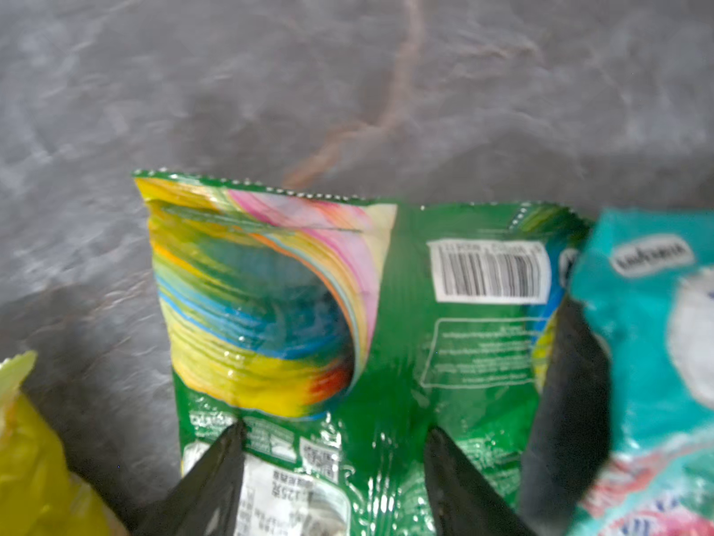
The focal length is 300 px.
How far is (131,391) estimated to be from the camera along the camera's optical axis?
106mm

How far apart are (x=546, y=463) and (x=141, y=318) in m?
0.175

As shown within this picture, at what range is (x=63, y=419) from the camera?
105mm

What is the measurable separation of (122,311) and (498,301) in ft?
0.412

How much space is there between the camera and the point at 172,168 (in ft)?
0.312

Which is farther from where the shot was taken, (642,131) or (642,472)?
(642,131)

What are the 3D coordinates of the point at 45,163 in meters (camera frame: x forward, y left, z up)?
(0.089, 0.101, 0.032)

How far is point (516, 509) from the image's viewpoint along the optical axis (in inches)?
2.47

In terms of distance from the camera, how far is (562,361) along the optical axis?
12.9 cm

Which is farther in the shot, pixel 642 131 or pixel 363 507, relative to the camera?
pixel 642 131

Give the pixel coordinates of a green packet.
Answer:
[387, 353]

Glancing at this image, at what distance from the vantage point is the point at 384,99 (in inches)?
3.98

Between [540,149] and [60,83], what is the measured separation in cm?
16.0

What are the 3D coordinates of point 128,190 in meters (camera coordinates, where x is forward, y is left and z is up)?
(0.094, 0.077, 0.024)

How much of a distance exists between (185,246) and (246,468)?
6.4cm

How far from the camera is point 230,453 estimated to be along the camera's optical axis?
0.078m

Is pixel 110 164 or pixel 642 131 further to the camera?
pixel 642 131

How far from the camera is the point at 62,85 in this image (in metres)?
0.086
